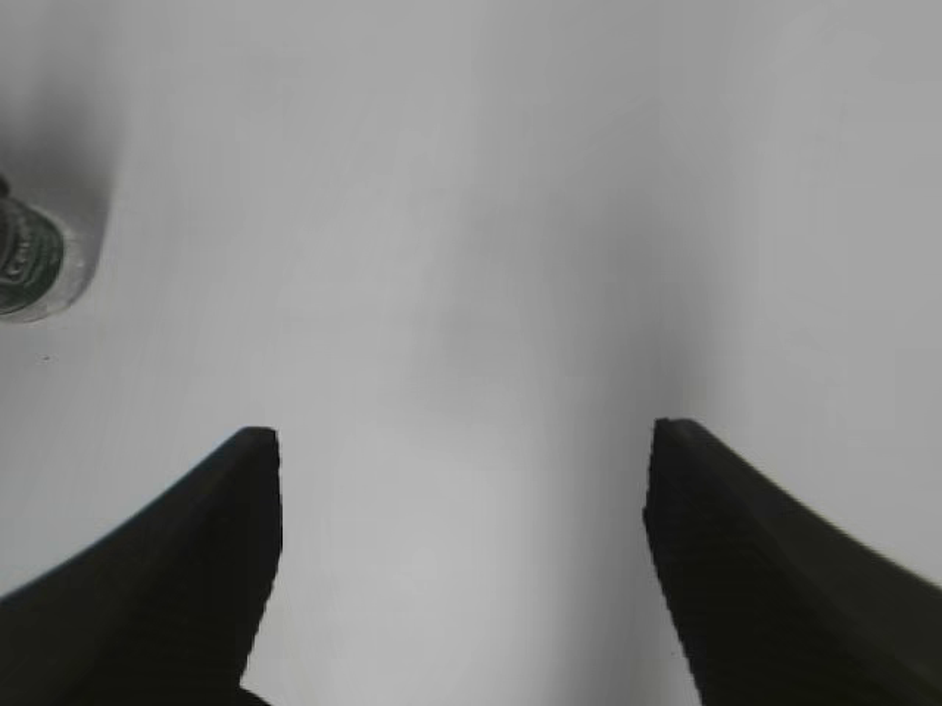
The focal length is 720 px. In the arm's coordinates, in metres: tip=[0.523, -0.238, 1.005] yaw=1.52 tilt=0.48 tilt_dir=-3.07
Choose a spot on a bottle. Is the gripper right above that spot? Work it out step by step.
Bottle: at (44, 265)
Spot straight below the gripper: (486, 401)
Error right in the image ≈ -0.190 m
Error up in the image ≈ 0.061 m
Image right, in the arm's axes = (cos(yaw), sin(yaw)) = (cos(1.52), sin(1.52)) = (0.051, 0.999)
Image up, in the arm's axes = (-sin(yaw), cos(yaw)) = (-0.999, 0.051)
Move = error right × image right + error up × image up = -0.190 × (0.051, 0.999) + 0.061 × (-0.999, 0.051) = (-0.071, -0.187) m
Target = tip + move = (0.523, -0.238) + (-0.071, -0.187) = (0.452, -0.425) m
Distance to move = √((-0.071)² + (-0.187)²) = 0.200 m
Lined up (within 0.02 m)? 0.200 ≥ 0.02, so no
